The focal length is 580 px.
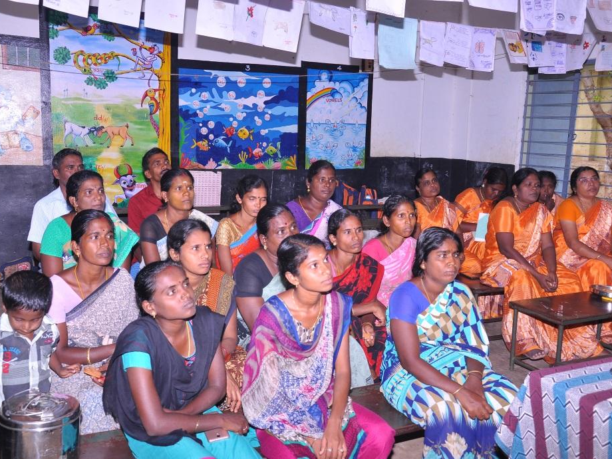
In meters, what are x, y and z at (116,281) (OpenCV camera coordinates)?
(-1.06, 0.29, 3.25)

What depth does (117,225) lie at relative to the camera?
13.7ft

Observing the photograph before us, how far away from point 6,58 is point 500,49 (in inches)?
263

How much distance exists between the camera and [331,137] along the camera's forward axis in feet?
28.1

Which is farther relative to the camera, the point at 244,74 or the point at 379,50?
the point at 244,74

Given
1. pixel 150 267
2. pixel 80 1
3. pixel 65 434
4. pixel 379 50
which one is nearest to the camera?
pixel 65 434

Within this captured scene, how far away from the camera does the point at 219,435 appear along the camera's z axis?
8.44 ft

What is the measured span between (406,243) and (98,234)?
86.9 inches

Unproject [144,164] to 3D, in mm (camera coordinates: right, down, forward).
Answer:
(-1541, -620, 5531)

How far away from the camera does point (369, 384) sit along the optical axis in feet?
11.6

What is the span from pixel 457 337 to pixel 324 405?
93cm

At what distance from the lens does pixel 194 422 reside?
2.50m

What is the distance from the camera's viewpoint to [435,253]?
320cm

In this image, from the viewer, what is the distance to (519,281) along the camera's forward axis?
17.8 ft

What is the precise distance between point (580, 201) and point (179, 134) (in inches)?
188

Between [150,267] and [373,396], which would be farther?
[373,396]

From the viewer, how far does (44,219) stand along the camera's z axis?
4.54m

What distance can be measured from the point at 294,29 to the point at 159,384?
3709 millimetres

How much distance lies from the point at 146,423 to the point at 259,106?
6.13 m

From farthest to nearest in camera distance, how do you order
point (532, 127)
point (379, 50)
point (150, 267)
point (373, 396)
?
point (532, 127) > point (379, 50) > point (373, 396) > point (150, 267)

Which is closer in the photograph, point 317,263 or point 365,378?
point 317,263

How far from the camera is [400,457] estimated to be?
365cm

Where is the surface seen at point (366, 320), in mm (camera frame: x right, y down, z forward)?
(395, 594, 3792)
